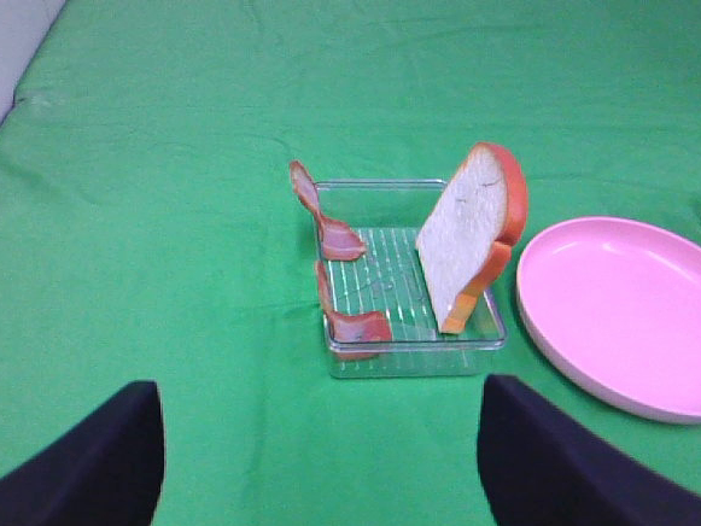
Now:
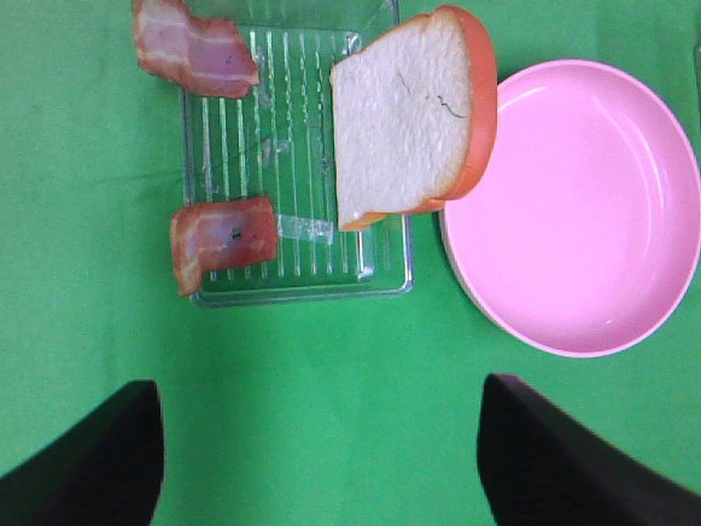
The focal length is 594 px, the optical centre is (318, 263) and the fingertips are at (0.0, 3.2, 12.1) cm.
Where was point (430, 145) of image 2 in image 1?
[485, 213]
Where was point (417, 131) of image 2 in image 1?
[475, 214]
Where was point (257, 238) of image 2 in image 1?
[375, 336]
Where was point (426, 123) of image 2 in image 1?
[479, 205]
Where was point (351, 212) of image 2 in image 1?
[446, 309]
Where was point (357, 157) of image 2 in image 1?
[443, 270]
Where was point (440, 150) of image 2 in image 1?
[492, 208]
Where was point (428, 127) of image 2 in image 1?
[481, 205]
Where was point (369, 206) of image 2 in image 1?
[457, 289]
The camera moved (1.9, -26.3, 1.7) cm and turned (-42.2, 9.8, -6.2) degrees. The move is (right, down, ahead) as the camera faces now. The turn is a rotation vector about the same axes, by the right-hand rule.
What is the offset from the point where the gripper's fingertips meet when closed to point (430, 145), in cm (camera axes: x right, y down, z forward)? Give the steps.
Same point in image 1: (485, 213)
Lens distortion: small
With the camera's turn undone = (485, 213) rotated by (42.2, -9.8, 6.2) degrees = (459, -331)
Disparity in y = -331 - 145 = -476 px
Pixels from centre = -331 - 263 = -594 px
Depth = (focal length * move down - pixels from centre * move ahead) / disparity = (594 * (-26.3) - (-594) * 1.7) / (-476) = (-15622.2 - (-1009.8)) / (-476) = -14612.4 / (-476) = 30.7 cm
Right of the camera = (x - centre x) * depth / focal length = (430 - 318) * 30.7 / 594 = 5.8 cm
Down from the camera = (y - centre y) * depth / focal length = (145 - 263) * 30.7 / 594 = -6.1 cm
From the fingertips = (right, down, depth) - fingertips = (5.8, -6.1, 30.7) - (0.0, 3.2, 12.1) = (5.8, -9.3, 18.6) cm
Would the fingertips close on that exact spot? no
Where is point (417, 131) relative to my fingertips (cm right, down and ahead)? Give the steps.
Same point in image 1: (475, 214)
Lens distortion: small
With the camera's turn undone = (475, 214) rotated by (42.2, -9.8, 6.2) degrees = (445, -333)
Disparity in y = -333 - 131 = -464 px
Pixels from centre = -333 - 263 = -596 px
Depth = (focal length * move down - pixels from centre * move ahead) / disparity = (594 * (-26.3) - (-596) * 1.7) / (-464) = (-15622.2 - (-1013.2)) / (-464) = -14609 / (-464) = 31.5 cm
Right of the camera = (x - centre x) * depth / focal length = (417 - 318) * 31.5 / 594 = 5.2 cm
Down from the camera = (y - centre y) * depth / focal length = (131 - 263) * 31.5 / 594 = -7.0 cm
From the fingertips = (right, down, depth) - fingertips = (5.2, -7.0, 31.5) - (0.0, 3.2, 12.1) = (5.2, -10.2, 19.4) cm
Would the fingertips close on that exact spot? no
